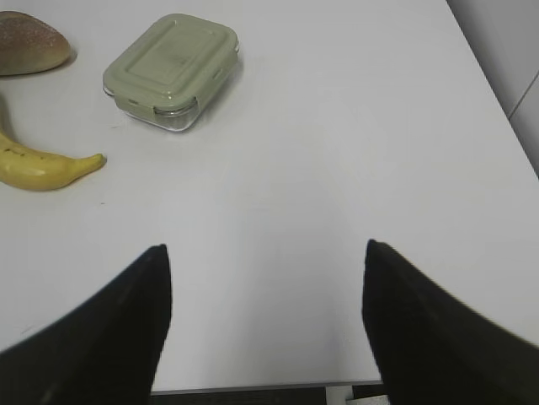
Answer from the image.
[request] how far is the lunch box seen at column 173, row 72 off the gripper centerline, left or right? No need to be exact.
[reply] Left: 9 centimetres.
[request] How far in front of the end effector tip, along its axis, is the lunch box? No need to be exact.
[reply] 33 centimetres.
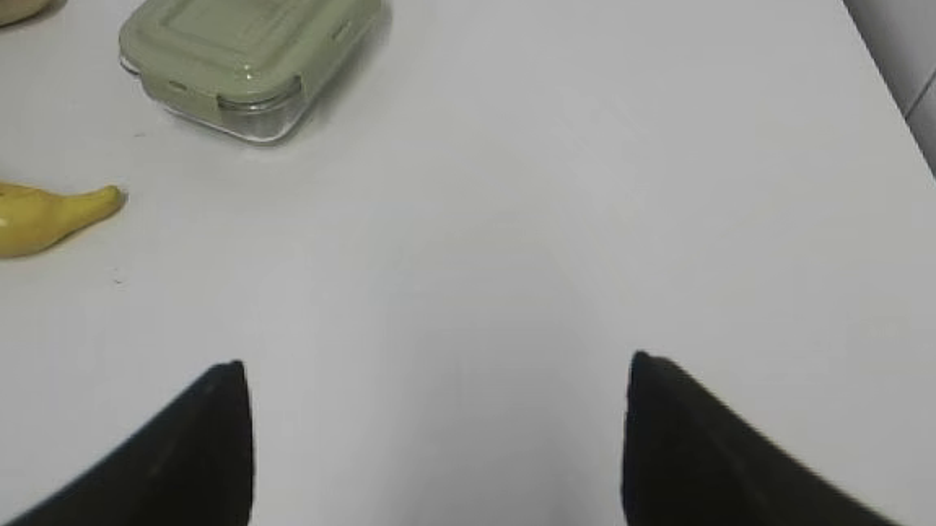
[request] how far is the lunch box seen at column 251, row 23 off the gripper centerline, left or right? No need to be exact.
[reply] Left: 9 centimetres.
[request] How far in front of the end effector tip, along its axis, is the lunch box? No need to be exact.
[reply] 33 centimetres.
